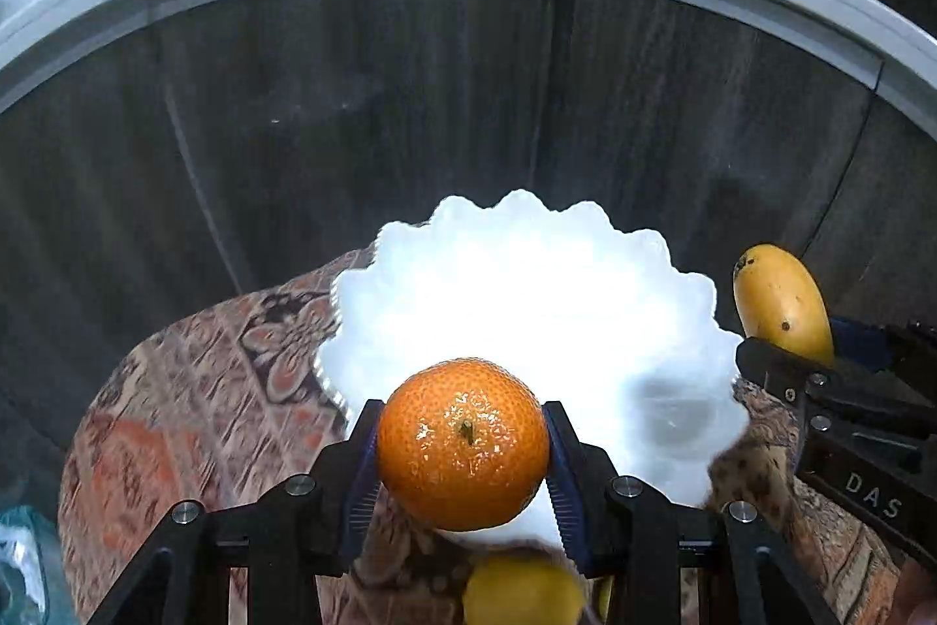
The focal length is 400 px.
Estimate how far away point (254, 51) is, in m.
0.268
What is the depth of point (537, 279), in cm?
33.9
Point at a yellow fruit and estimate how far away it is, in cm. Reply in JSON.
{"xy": [520, 603], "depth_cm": 15.3}
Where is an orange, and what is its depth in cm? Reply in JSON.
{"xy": [461, 435], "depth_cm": 9.0}
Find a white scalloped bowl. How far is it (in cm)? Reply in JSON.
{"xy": [585, 308], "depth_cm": 32.6}
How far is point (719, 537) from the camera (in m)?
0.058
